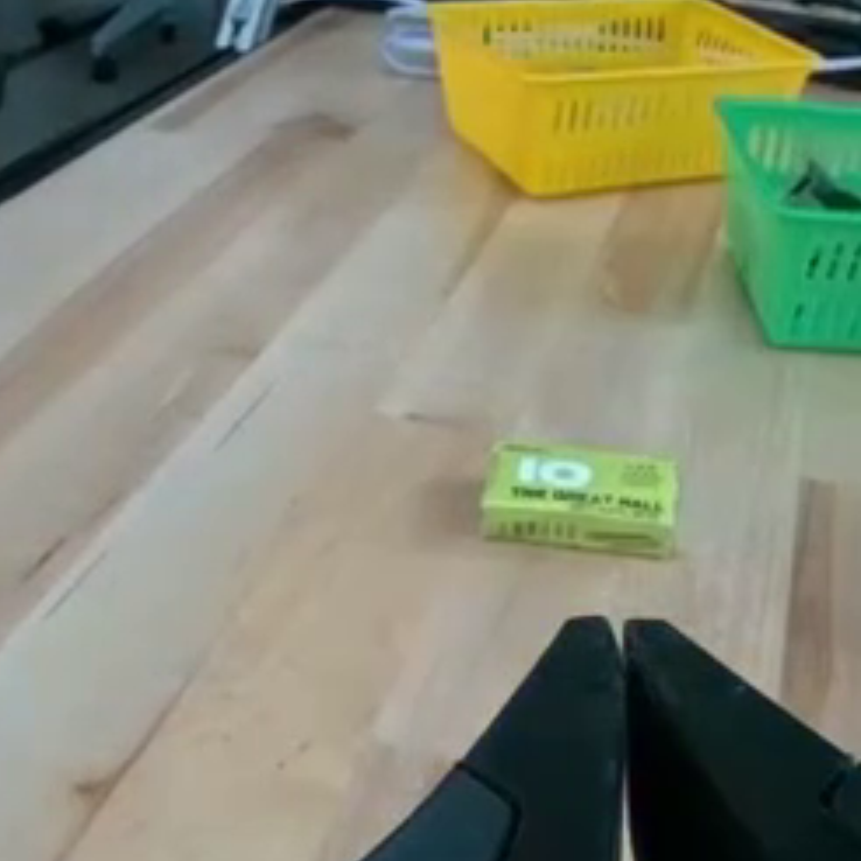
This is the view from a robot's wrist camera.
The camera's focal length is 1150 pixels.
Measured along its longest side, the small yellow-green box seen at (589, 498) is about 5.1 cm.
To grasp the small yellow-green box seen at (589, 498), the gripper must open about 2.8 cm.
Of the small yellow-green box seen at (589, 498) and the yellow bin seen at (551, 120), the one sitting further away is the yellow bin.
